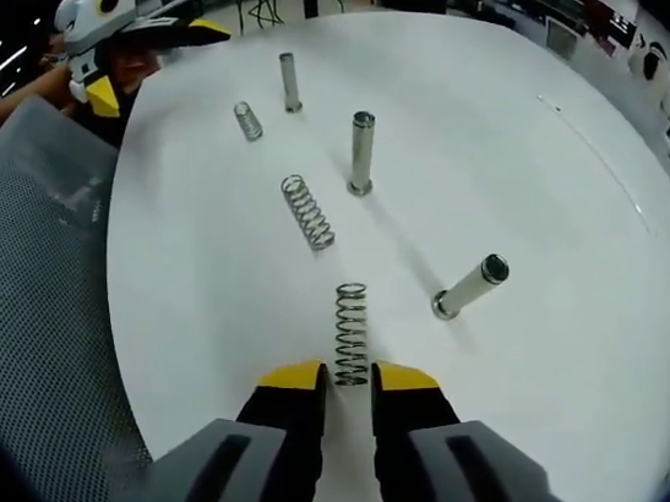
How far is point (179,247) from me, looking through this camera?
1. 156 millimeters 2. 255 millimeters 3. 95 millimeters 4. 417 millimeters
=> 1.
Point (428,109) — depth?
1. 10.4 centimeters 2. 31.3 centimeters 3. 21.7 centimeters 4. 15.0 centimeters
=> 3.
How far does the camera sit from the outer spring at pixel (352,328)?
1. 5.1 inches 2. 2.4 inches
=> 1.
